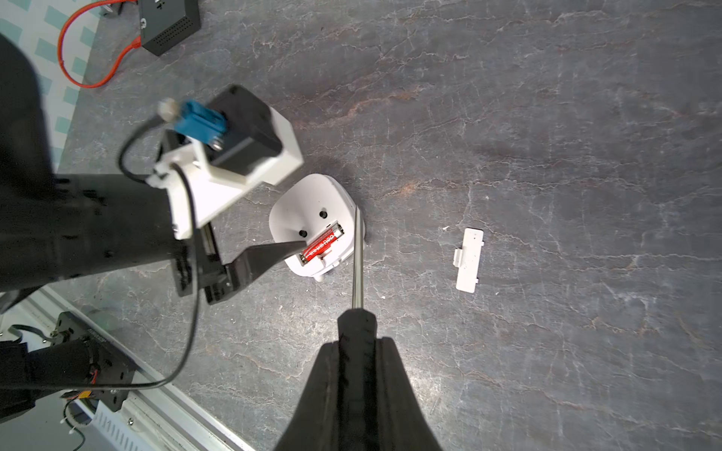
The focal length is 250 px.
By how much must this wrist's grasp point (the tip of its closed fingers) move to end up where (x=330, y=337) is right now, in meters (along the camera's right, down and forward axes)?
(-0.029, 0.076, 0.192)

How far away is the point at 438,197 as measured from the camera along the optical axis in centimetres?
26.5

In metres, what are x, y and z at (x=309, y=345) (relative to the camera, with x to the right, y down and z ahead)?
(-0.054, 0.139, 0.295)

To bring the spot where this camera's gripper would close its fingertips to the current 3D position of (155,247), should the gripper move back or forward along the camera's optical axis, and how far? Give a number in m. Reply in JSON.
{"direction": "forward", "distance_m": 0.072}

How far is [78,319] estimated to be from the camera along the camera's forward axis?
43.1cm

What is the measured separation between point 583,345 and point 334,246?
23.5 centimetres

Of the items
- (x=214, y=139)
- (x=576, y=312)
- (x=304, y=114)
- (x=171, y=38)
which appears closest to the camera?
(x=214, y=139)

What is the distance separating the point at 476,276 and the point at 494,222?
0.170ft

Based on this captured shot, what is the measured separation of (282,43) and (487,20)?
0.26 metres

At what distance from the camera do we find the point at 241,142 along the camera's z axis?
14.0 cm

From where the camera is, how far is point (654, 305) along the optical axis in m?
0.20

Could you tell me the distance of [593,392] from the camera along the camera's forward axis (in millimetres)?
211

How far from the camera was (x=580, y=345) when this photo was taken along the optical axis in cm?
21.7

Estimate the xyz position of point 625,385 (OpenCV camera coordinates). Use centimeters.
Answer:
(22.0, 12.7, 20.5)

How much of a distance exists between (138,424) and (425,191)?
0.50 meters

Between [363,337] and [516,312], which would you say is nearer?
[363,337]

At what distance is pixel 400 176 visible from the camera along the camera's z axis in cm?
28.0

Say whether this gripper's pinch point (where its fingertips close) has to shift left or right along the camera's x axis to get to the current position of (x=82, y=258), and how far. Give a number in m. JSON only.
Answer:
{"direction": "left", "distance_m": 0.154}

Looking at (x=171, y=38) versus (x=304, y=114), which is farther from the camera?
(x=171, y=38)

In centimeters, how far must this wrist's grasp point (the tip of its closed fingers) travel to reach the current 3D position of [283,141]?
12.6

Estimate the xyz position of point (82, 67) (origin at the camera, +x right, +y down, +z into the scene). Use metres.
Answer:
(-0.550, -0.282, 0.505)

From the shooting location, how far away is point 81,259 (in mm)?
141

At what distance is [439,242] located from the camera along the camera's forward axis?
0.26m

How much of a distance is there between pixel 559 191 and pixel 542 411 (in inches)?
7.18

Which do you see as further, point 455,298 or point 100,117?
point 100,117

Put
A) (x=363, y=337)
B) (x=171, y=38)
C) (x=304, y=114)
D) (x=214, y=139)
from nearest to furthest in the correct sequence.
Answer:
1. (x=363, y=337)
2. (x=214, y=139)
3. (x=304, y=114)
4. (x=171, y=38)

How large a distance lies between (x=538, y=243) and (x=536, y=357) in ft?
0.31
